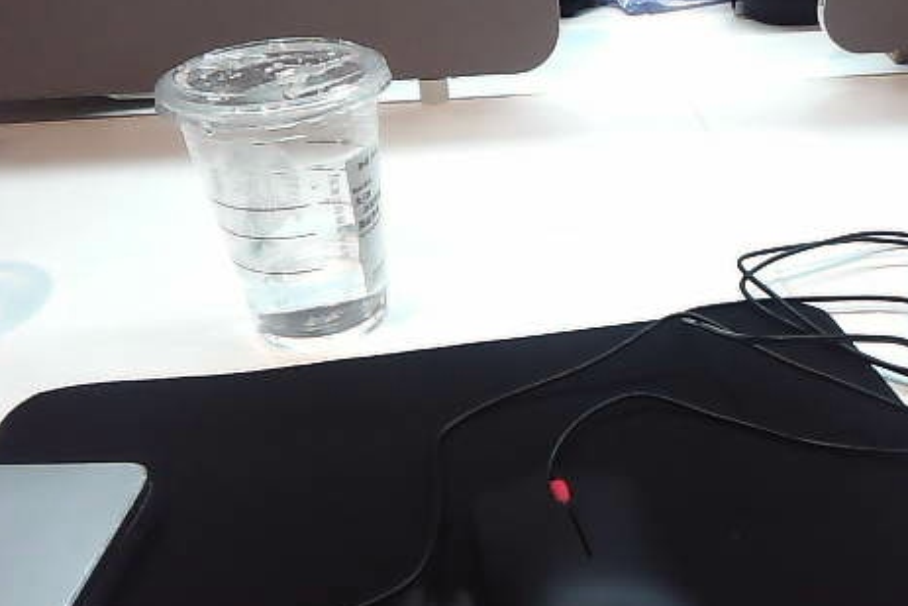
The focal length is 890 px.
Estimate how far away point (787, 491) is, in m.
0.31
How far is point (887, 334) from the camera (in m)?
0.40
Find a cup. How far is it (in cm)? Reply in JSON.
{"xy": [273, 116], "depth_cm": 35.0}
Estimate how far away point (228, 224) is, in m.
0.39
